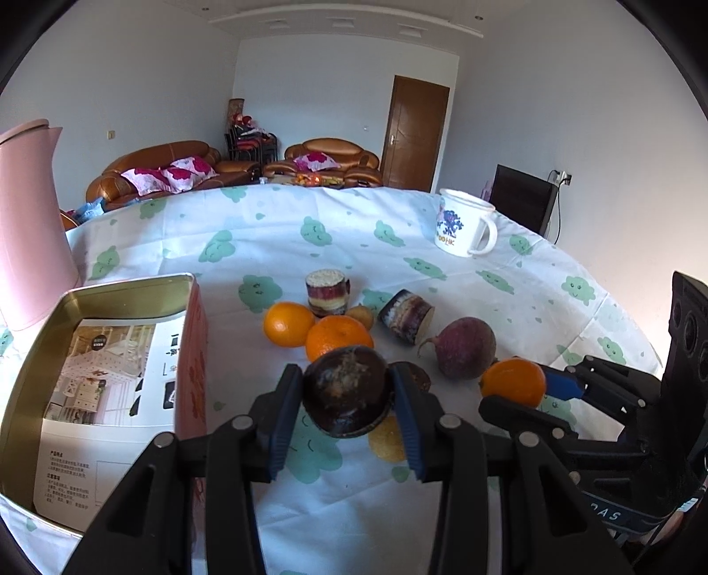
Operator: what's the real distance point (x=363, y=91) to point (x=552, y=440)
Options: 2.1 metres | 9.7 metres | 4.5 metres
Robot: 4.5 metres
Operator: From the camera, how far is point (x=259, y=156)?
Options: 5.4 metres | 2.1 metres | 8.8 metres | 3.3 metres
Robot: 3.3 metres
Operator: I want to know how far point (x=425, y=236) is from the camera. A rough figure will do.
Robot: 0.5 metres
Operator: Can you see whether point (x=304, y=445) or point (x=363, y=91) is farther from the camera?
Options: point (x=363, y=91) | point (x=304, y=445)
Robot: point (x=363, y=91)
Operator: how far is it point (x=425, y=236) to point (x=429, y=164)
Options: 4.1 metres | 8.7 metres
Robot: 4.1 metres
